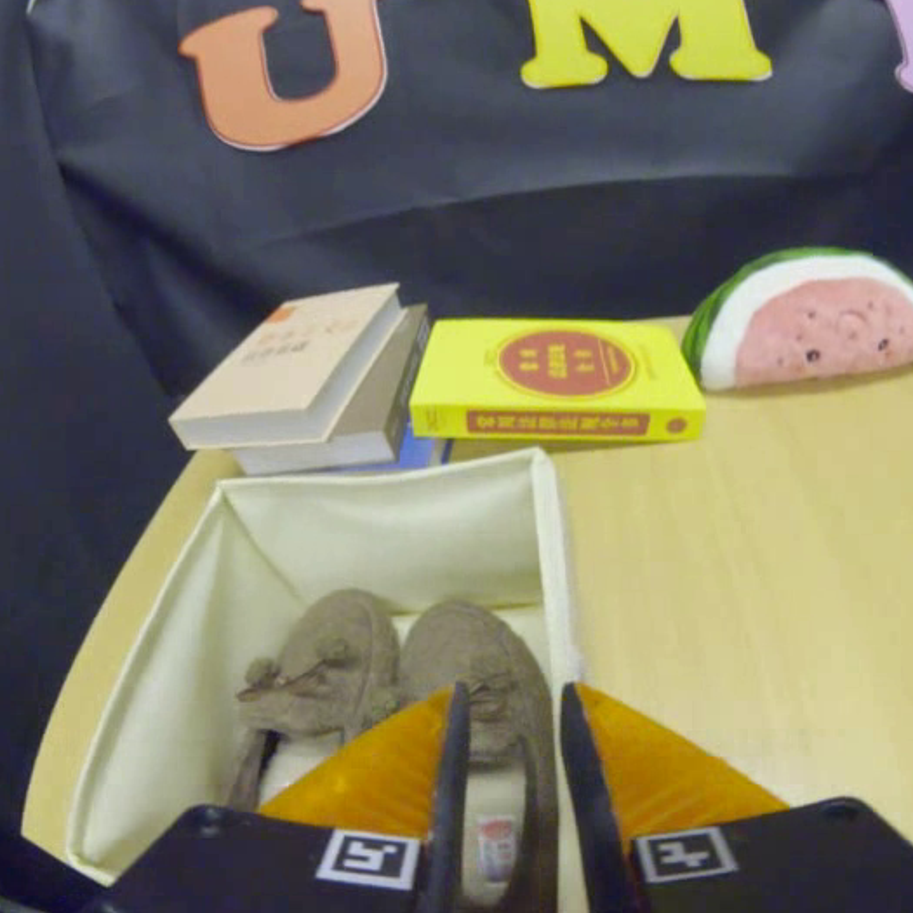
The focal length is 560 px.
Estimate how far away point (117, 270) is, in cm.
71.6
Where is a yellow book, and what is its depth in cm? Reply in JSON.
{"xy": [560, 379], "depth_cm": 52.2}
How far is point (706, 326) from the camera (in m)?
0.548
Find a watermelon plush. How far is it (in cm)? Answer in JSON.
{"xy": [816, 320], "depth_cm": 49.5}
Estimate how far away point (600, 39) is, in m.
0.566
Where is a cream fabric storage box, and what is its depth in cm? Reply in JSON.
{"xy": [164, 628], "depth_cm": 20.5}
